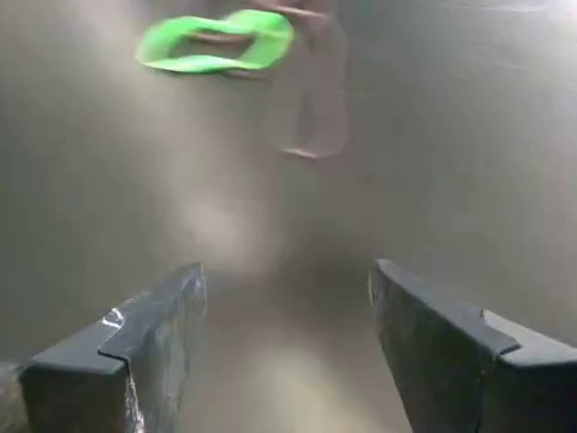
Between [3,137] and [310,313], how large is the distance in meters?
0.206

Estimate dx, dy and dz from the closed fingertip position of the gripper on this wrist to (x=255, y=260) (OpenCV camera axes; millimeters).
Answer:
(-20, 4, 95)

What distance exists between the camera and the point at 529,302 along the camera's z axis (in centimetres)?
19.6

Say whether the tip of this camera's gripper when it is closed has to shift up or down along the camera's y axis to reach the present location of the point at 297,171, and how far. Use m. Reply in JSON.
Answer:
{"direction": "up", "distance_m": 0.042}

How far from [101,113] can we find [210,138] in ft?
0.221

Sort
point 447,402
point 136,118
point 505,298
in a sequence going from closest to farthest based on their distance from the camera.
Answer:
point 447,402
point 505,298
point 136,118

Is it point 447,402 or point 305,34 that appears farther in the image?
point 305,34

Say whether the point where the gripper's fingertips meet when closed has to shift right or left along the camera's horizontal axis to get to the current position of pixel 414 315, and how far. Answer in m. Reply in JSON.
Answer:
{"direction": "right", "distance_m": 0.024}

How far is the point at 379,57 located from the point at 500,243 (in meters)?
0.114

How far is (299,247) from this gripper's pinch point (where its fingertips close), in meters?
0.095

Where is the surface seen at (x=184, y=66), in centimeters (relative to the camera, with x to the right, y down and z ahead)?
(-5.9, -8.5, 21.9)

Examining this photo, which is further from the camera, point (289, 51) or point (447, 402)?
point (289, 51)

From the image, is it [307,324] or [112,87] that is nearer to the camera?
[307,324]

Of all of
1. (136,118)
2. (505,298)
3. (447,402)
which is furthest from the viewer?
(136,118)

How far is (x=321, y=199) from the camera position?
8.15 inches

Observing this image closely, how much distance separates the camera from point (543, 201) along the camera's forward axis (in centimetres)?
20.2

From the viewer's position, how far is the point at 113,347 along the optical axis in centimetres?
6.0

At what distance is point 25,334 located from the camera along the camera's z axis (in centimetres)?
20.6

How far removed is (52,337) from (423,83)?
24.2 centimetres

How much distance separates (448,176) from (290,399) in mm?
137

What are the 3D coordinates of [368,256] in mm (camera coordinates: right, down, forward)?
(40, 20, 202)

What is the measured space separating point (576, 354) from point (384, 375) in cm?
14.2

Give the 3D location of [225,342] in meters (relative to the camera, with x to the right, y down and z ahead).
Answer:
(-0.033, 0.065, 0.201)

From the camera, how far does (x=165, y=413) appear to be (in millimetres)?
74

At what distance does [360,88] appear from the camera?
0.213 metres

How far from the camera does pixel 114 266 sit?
0.683 ft

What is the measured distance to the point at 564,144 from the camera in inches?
8.05
